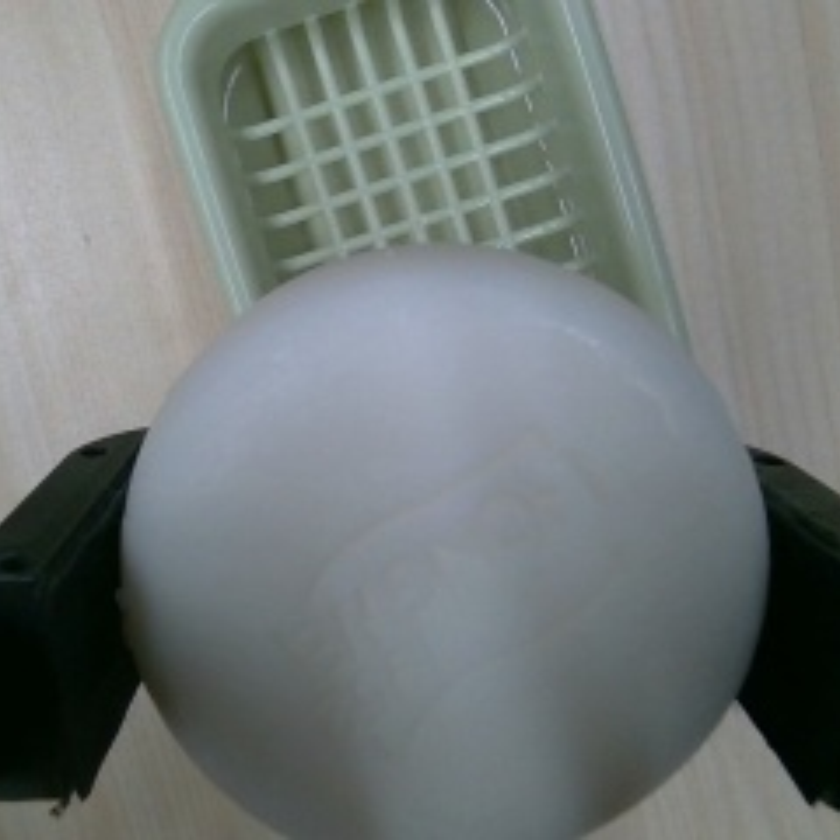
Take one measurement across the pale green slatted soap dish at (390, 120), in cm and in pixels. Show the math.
Real size ≈ 8.7 cm
Opposite edges: (190, 169), (638, 169)
Apparent size = 638 − 190 = 448 px
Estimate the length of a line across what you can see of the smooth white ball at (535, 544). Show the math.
Real size ≈ 6.1 cm
Opposite edges: (127, 544), (764, 544)
Apparent size = 764 − 127 = 637 px
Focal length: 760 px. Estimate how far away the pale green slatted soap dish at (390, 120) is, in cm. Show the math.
Depth = focal length × real size ÷ apparent size = 760 × 8.7 ÷ 448 = 14.8 cm
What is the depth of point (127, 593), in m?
0.076
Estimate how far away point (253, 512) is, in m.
0.067
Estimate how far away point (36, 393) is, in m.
0.187
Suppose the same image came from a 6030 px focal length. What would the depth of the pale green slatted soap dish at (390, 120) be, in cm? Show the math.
Depth = focal length × real size ÷ apparent size = 6030 × 8.7 ÷ 448 = 117.1 cm
